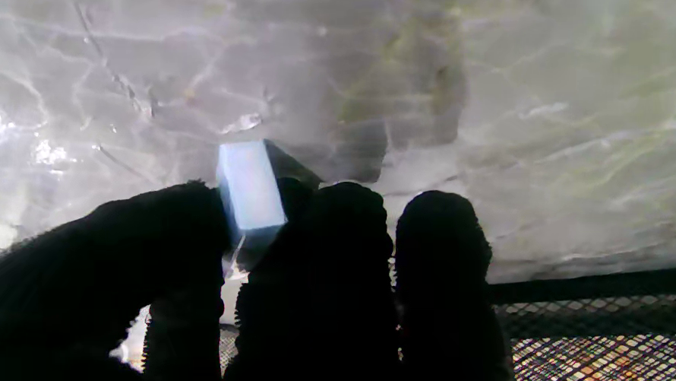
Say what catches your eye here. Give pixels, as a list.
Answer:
- small pale block (250, 188)

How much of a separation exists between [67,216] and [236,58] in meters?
0.104

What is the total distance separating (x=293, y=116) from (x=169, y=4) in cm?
3.2

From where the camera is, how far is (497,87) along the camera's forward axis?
8.1 cm

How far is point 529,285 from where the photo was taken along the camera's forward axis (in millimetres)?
199

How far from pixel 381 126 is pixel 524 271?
125 millimetres

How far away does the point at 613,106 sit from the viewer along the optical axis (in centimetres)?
8.7

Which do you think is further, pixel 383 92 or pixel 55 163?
pixel 55 163

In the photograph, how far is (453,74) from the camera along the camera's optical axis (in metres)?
0.078

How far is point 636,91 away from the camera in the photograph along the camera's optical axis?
0.272ft

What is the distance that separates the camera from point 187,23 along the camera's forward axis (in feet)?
0.213

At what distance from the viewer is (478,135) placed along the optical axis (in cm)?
9.5

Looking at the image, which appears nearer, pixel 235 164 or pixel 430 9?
pixel 430 9

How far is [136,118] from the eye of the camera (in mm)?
86

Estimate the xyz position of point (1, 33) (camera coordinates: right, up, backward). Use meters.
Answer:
(-0.056, 0.027, -0.064)

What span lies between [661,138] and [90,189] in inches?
5.56

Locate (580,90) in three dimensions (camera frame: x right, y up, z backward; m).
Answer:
(0.043, 0.017, -0.083)
